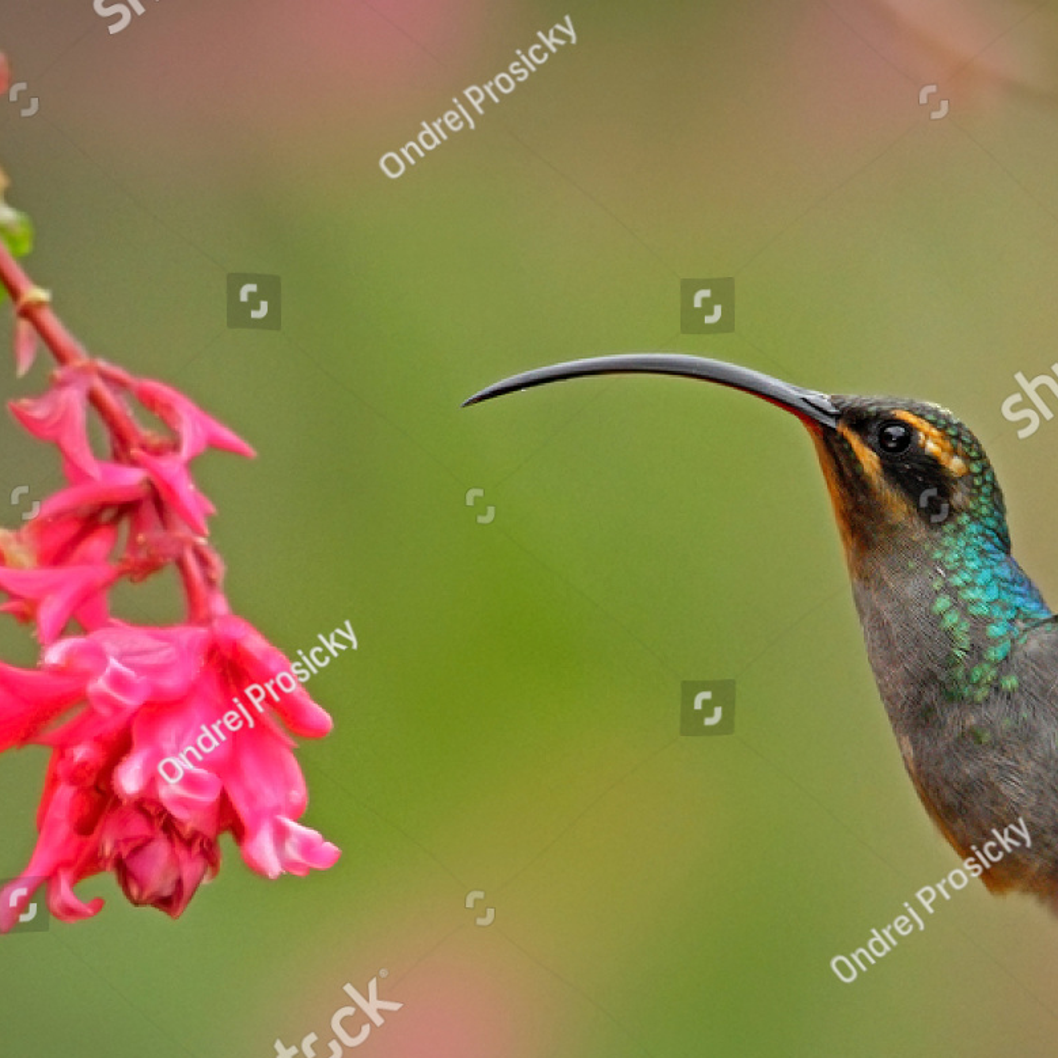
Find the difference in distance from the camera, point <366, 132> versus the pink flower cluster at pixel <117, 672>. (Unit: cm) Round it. That's about 19 cm.
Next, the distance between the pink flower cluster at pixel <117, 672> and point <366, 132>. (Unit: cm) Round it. They're about 21 cm apart.
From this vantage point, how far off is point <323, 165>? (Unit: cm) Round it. It's roughly 44 cm from the lens.
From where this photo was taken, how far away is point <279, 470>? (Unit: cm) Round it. Maybe 44 cm.
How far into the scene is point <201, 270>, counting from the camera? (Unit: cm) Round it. Somewhere near 44 cm.
